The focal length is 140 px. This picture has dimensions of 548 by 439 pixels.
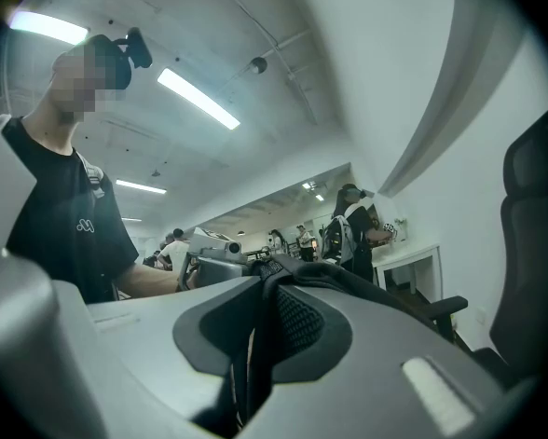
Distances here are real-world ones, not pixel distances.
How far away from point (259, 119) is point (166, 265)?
2949 millimetres

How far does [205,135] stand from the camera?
2200mm

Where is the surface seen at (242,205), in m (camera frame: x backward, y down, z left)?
(-3.157, -0.318, 0.715)

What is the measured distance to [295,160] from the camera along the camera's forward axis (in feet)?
8.440

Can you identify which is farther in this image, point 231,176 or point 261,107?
point 231,176

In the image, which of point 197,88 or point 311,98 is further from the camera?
point 311,98

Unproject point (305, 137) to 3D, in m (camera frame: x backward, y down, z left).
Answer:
(-2.469, -1.597, -0.622)

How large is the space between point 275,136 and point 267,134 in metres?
0.175

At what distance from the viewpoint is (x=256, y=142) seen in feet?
8.873

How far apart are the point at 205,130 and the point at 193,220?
8.803 ft

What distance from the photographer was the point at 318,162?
2.374 m

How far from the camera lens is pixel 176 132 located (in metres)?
1.912

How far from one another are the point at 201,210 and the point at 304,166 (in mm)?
2991

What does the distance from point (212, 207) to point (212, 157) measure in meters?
1.318

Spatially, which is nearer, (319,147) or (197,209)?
(319,147)

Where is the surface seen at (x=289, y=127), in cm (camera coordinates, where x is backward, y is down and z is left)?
(-246.1, -182.6, -31.7)

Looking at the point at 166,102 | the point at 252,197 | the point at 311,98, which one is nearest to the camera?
the point at 166,102

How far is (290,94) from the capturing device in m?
1.740

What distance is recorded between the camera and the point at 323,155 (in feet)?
7.607

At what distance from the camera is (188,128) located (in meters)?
1.914

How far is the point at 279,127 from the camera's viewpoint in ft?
7.945

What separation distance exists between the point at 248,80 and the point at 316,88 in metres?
1.016

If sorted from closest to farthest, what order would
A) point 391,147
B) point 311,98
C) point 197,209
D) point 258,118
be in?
1. point 391,147
2. point 311,98
3. point 258,118
4. point 197,209
